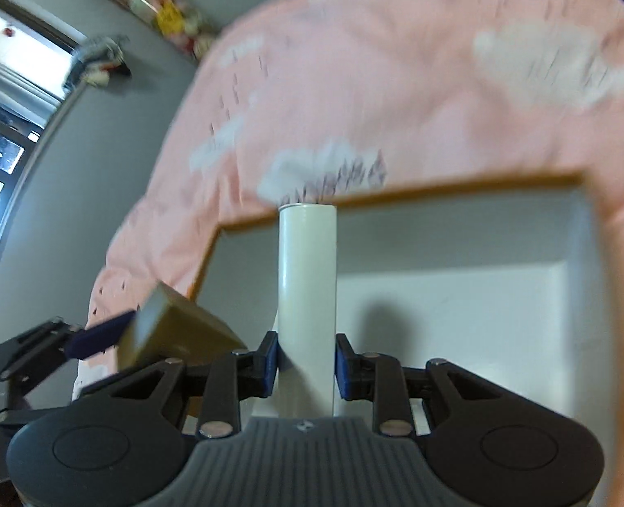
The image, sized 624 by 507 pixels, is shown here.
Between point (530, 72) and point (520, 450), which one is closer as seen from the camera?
point (520, 450)

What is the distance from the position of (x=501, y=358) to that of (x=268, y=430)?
220mm

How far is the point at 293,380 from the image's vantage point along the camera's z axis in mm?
114

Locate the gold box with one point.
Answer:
(177, 332)

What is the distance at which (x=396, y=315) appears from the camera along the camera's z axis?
25.4cm

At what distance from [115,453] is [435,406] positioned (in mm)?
79

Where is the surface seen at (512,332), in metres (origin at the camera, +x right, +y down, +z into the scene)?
(0.162, 0.061, 0.201)

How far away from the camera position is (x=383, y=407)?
0.064 metres

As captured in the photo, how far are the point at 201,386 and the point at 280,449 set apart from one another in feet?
0.144

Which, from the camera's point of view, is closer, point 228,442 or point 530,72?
point 228,442

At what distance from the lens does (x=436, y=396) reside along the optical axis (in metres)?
0.073

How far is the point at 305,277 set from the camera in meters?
0.120

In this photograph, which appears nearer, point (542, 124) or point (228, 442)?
point (228, 442)

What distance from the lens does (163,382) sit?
0.230 feet

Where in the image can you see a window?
(14, 74)

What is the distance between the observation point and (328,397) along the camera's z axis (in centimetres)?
11.3

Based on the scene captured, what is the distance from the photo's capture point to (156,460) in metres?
0.041

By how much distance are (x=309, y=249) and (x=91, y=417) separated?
0.317 ft

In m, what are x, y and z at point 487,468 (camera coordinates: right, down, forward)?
(0.033, 0.039, 0.039)

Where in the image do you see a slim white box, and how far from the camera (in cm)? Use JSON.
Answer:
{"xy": [308, 279], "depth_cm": 12.0}
